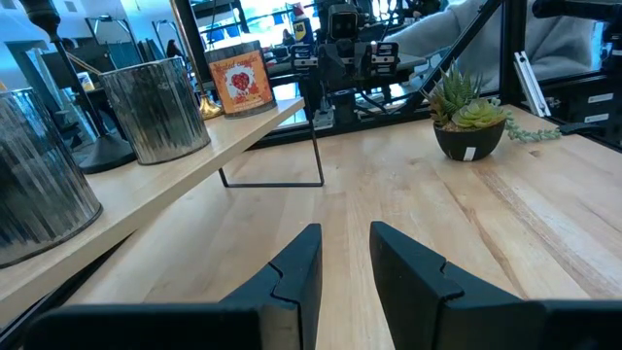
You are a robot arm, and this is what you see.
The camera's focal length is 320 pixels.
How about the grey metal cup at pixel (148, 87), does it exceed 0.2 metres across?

No

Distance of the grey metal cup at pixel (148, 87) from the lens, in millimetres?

Depth: 271 millimetres.

